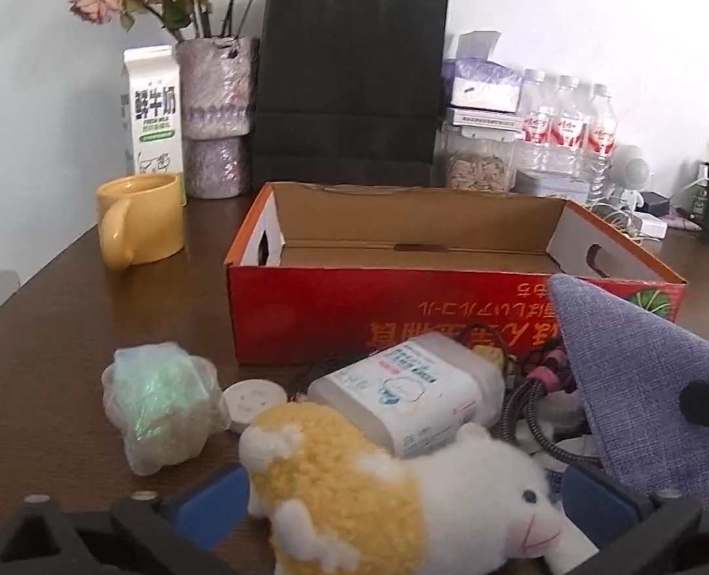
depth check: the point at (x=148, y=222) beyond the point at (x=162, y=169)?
No.

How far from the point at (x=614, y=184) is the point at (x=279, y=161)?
~56.0 centimetres.

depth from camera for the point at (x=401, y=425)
~20.6 centimetres.

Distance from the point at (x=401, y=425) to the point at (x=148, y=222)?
~36.5 centimetres.

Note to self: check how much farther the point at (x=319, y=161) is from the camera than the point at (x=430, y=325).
~37.5 centimetres.

